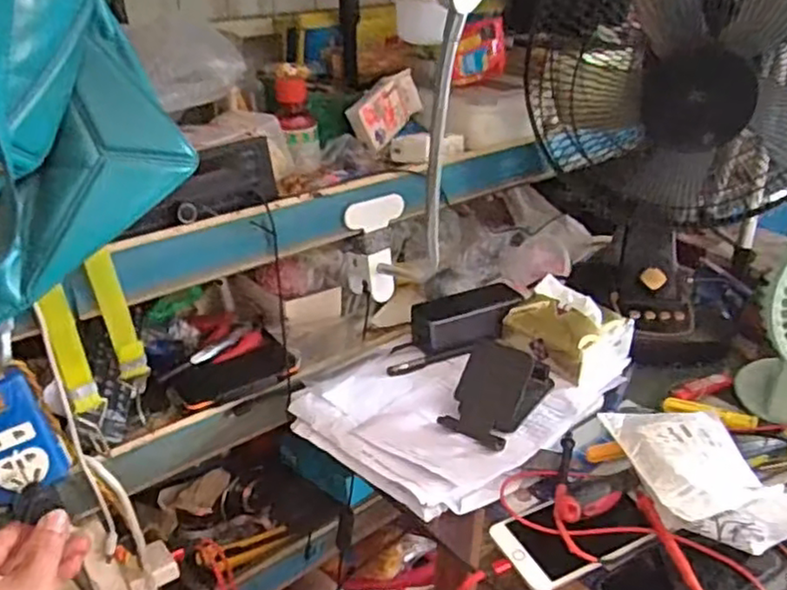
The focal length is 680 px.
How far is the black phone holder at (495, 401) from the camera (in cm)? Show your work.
Opposite edges: (525, 351), (480, 444)
True size ≈ 10.2 cm
Apparent size = √((525 - 480)² + (444 - 351)²) = 103 px
Distance = focal length × true size / apparent size = 680 × 10.2 / 103 = 67.3 cm
